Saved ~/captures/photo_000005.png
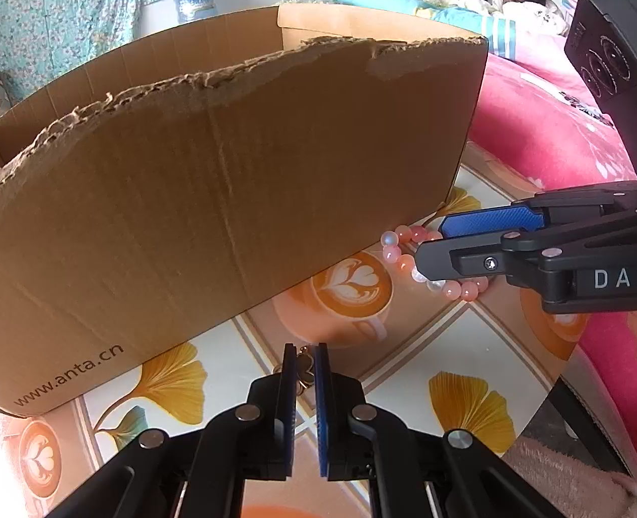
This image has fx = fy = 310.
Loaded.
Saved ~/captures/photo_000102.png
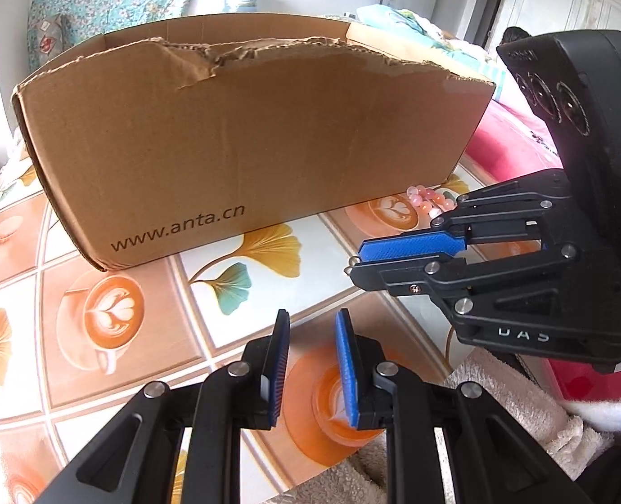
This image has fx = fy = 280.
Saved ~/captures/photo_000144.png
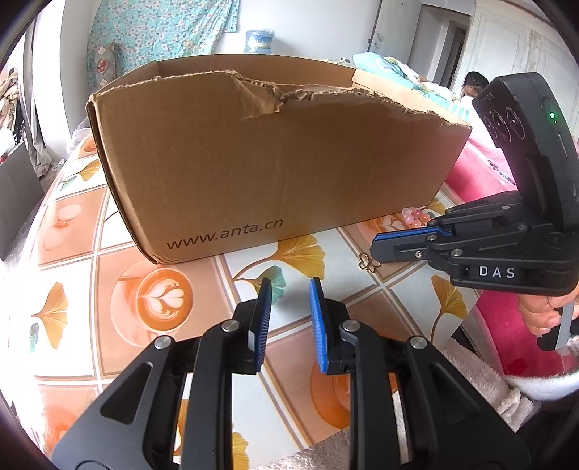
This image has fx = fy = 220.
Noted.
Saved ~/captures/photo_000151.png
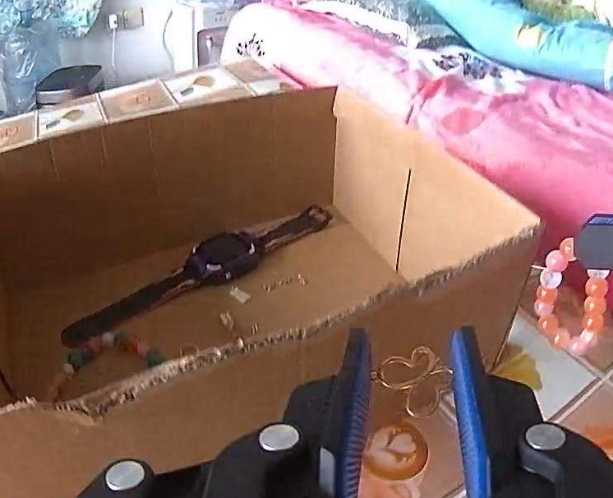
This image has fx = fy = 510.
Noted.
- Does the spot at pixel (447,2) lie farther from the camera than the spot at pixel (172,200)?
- Yes.
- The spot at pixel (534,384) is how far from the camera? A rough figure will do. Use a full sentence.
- The spot at pixel (534,384) lies at roughly 29 cm from the camera.
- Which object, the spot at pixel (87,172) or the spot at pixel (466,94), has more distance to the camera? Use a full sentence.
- Of the two, the spot at pixel (87,172) and the spot at pixel (466,94), the farther is the spot at pixel (466,94).
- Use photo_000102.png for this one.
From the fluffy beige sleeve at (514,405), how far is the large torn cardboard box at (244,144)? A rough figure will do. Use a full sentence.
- The direct distance between the fluffy beige sleeve at (514,405) and the large torn cardboard box at (244,144) works out to 25 cm.
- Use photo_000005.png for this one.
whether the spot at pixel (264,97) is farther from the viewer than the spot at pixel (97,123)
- Yes.
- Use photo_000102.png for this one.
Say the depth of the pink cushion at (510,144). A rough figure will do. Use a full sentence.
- From the lens, the pink cushion at (510,144) is about 31 cm away.
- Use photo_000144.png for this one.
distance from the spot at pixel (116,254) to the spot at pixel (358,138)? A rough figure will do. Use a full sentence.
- The vector from the spot at pixel (116,254) to the spot at pixel (358,138) has a length of 19 cm.
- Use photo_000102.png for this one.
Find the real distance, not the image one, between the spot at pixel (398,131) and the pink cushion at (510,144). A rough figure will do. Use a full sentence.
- As the crow flies, the spot at pixel (398,131) to the pink cushion at (510,144) is 30 cm.
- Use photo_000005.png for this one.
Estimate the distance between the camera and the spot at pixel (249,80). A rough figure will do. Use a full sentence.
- The distance between the lens and the spot at pixel (249,80) is 7 cm.
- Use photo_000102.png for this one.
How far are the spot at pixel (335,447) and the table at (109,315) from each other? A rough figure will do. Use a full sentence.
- A straight line from the spot at pixel (335,447) to the table at (109,315) would be 13 cm long.
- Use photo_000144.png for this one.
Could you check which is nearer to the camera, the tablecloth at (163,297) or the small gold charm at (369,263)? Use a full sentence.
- Between the tablecloth at (163,297) and the small gold charm at (369,263), the one closer to the camera is the tablecloth.
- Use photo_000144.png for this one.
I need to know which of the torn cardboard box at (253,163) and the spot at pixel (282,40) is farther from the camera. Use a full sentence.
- Ranking the torn cardboard box at (253,163) and the spot at pixel (282,40) by depth, the farther comes out as the spot at pixel (282,40).
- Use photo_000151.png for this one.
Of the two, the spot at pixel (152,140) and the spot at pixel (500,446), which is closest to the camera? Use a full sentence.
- The nearer to the camera, of the spot at pixel (152,140) and the spot at pixel (500,446), is the spot at pixel (500,446).
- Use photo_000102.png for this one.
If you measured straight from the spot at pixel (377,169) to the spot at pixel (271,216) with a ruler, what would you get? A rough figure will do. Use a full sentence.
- Measured point to point, the spot at pixel (377,169) and the spot at pixel (271,216) are 8 cm apart.
